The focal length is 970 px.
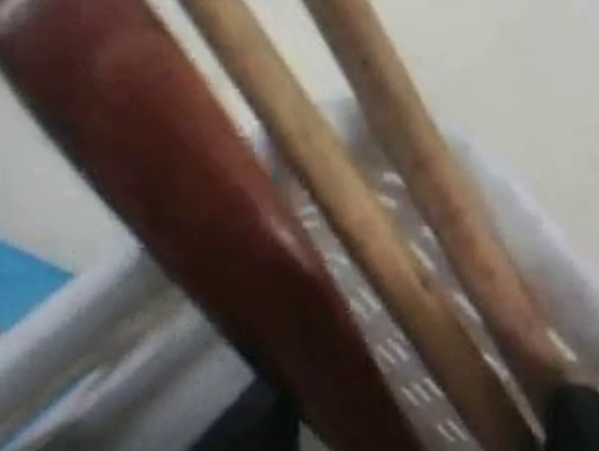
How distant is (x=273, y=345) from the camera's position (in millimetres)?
100

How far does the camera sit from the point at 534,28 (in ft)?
0.698

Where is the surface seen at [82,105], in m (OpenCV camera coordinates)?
(-0.017, -0.010, 0.080)

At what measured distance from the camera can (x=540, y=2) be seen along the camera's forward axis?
0.702ft

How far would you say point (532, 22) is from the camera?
21.3cm

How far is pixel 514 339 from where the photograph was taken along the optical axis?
115 mm

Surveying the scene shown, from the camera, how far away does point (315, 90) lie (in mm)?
201

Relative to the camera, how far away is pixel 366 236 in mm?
103

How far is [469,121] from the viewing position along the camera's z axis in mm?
206

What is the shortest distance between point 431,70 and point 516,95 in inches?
0.78

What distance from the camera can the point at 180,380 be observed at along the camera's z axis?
180 millimetres

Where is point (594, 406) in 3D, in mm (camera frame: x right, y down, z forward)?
(33, 20, 106)

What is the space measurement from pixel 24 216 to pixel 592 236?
11.5 centimetres

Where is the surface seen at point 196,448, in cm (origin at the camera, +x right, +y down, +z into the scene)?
(-1.0, 2.2, 9.8)
